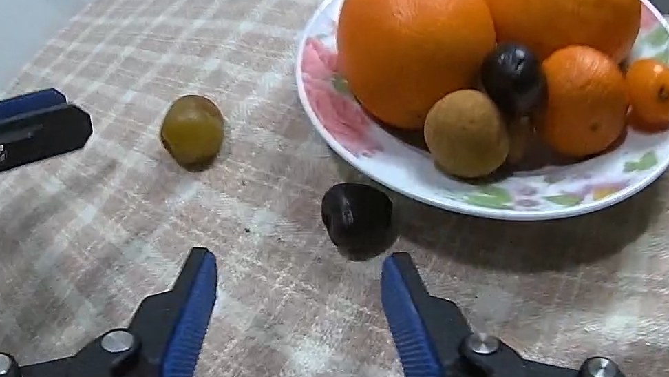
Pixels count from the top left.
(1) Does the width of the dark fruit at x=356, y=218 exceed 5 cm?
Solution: Nope.
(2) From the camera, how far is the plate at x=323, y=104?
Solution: About 16 cm.
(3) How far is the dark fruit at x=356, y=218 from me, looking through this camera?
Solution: About 14 cm.
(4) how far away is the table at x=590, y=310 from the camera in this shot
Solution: About 11 cm.
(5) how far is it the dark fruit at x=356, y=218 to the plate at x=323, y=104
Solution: About 5 cm.
